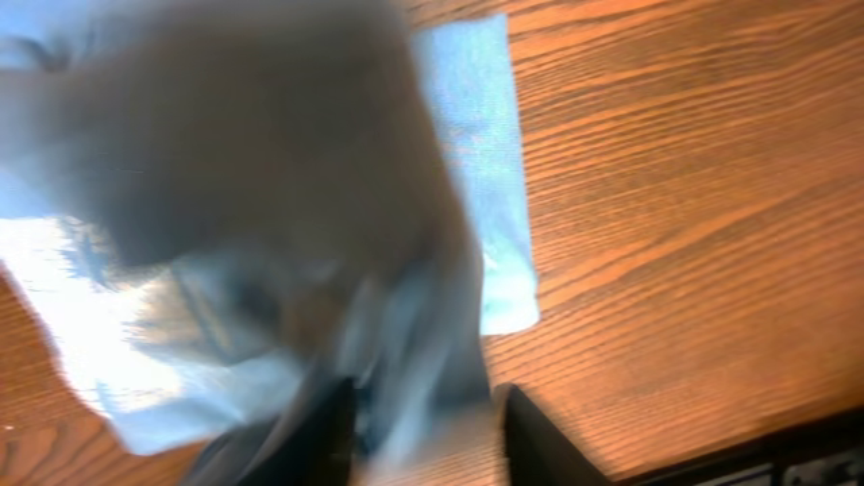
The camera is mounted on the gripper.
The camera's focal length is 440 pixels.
Query: How far does the shirt at (x=471, y=135) sit to either side of the jaws?
Result: Right: 1.9 centimetres.
Query: In the camera on the hand, the shirt at (x=471, y=135) is how much up or down from the gripper center line?
1: up: 2.8 centimetres
2: down: 2.8 centimetres
Result: 1
Query: how far till the fingertips are even with the shirt at (x=471, y=135)
1: 7.5 centimetres
2: 13.5 centimetres
Result: 2
